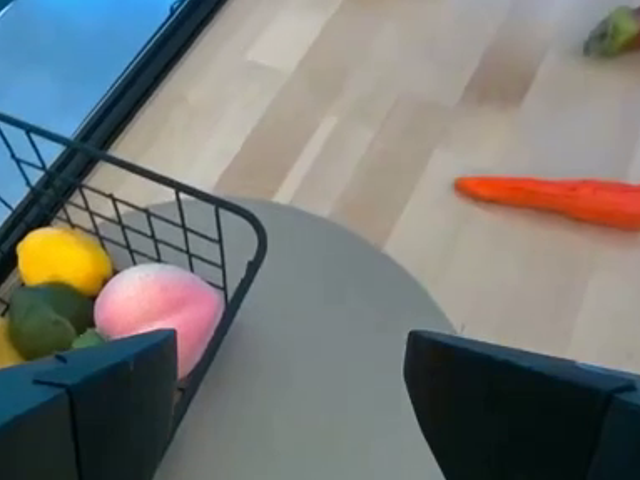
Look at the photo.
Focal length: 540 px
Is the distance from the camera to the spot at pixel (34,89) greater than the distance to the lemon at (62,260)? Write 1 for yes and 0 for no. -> 1
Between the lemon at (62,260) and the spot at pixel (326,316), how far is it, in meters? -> 0.190m
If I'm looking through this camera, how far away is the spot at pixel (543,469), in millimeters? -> 79mm
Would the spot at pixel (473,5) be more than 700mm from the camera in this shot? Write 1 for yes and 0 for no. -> 0
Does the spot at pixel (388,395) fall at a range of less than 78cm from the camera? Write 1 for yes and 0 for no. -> 1
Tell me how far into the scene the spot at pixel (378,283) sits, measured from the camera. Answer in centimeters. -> 40.5cm
